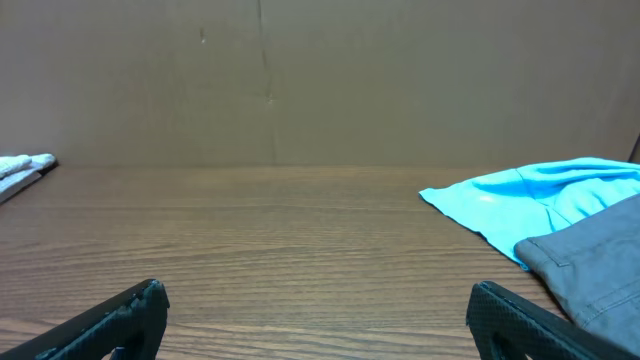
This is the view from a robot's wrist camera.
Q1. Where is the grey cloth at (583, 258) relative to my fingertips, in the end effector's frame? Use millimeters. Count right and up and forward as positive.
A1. (+267, -136, +191)

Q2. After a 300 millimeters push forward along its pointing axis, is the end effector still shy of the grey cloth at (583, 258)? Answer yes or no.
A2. No

